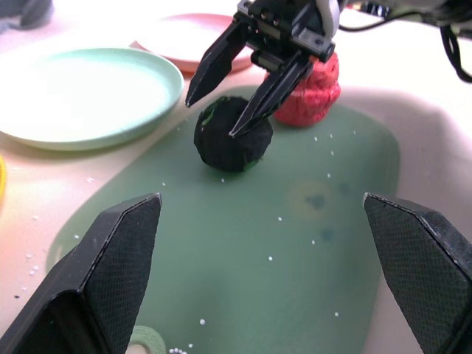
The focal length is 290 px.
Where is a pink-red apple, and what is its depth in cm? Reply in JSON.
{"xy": [308, 99], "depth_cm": 26.2}
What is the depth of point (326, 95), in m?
0.266
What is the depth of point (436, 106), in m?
0.351
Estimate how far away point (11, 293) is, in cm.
16.9
